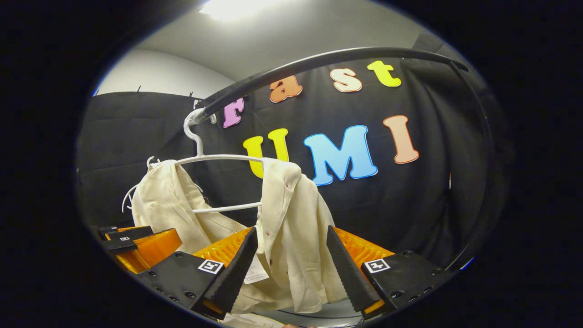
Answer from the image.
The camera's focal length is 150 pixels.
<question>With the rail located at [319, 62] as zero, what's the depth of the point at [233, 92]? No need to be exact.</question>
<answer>About 4 centimetres</answer>
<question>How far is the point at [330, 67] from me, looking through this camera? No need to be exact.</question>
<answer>About 71 centimetres</answer>
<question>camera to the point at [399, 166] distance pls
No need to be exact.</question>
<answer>About 63 centimetres</answer>
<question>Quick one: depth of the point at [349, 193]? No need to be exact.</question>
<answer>About 72 centimetres</answer>
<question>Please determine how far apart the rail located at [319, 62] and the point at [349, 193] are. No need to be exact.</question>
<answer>About 73 centimetres</answer>
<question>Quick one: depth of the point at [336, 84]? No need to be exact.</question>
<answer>About 71 centimetres</answer>
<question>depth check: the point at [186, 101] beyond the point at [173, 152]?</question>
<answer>Yes</answer>
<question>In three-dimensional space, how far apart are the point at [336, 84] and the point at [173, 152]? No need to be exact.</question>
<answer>About 121 centimetres</answer>
